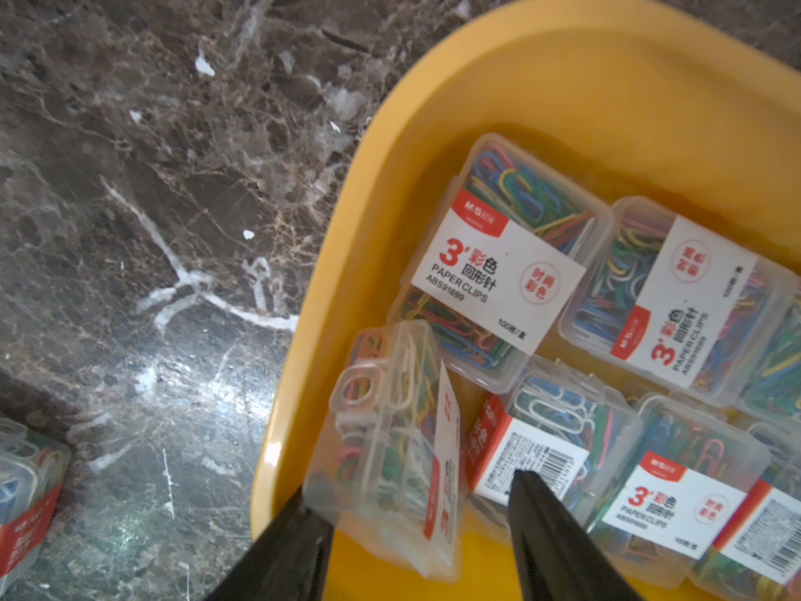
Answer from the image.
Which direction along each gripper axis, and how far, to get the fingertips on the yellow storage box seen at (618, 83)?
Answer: 4.4 cm right, 9.4 cm up, 2.6 cm forward.
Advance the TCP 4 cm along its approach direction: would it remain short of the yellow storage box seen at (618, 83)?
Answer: No.
